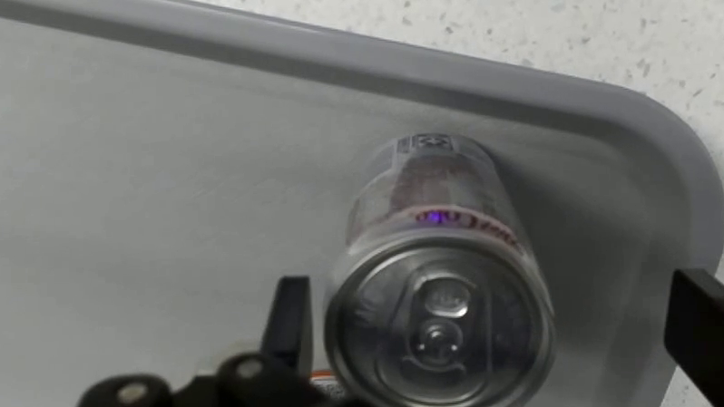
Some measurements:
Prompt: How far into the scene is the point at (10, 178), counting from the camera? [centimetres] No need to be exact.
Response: 26 centimetres.

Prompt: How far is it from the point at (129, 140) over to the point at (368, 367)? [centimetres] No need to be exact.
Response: 15 centimetres.

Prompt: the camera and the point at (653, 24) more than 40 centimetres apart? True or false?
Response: False.

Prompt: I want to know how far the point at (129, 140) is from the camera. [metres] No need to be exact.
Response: 0.25 metres.

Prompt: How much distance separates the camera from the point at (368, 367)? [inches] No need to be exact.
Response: 6 inches.

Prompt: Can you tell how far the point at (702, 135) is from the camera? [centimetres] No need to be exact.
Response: 24 centimetres.

